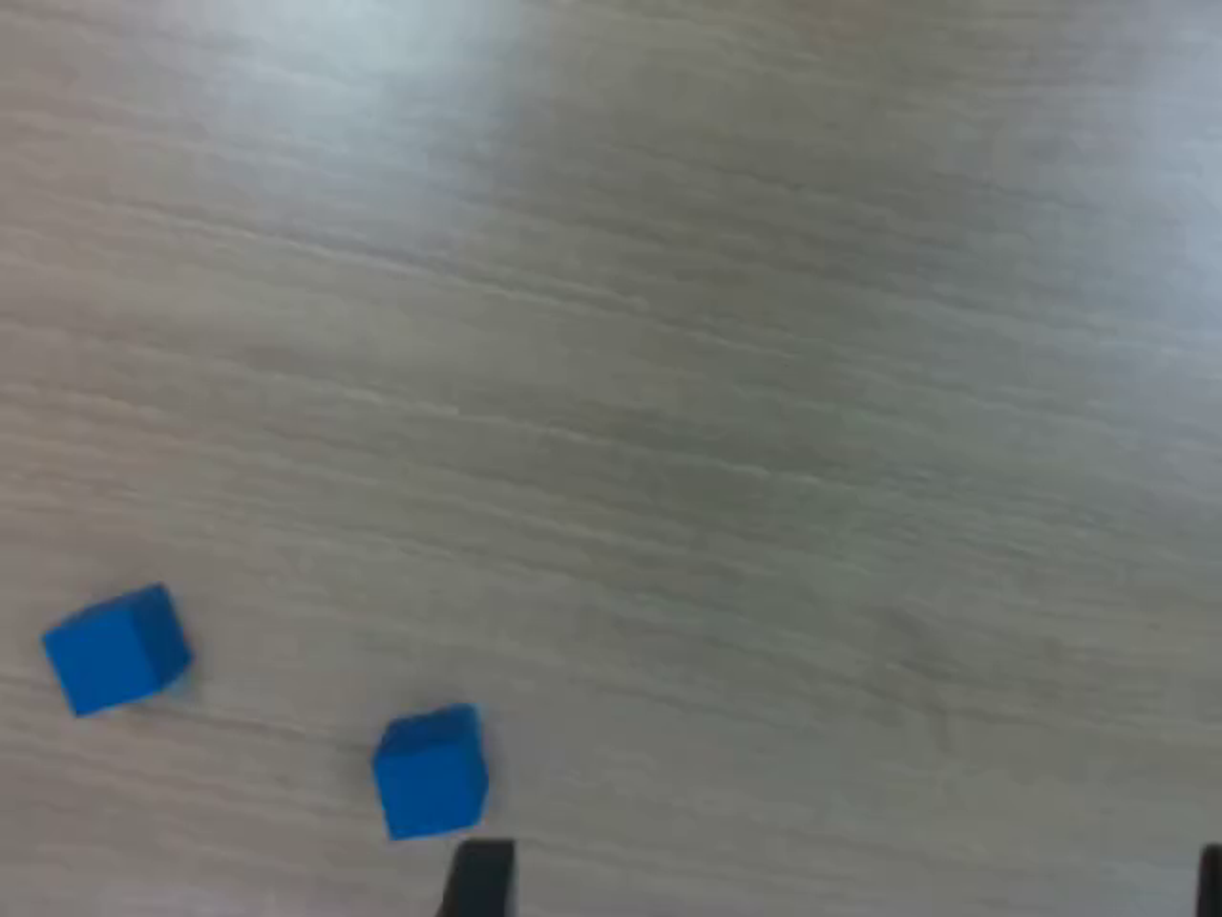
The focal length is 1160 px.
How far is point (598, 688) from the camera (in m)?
0.345
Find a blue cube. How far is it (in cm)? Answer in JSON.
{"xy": [121, 648], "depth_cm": 31.7}
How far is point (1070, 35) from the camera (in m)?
0.310
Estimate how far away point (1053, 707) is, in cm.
34.5
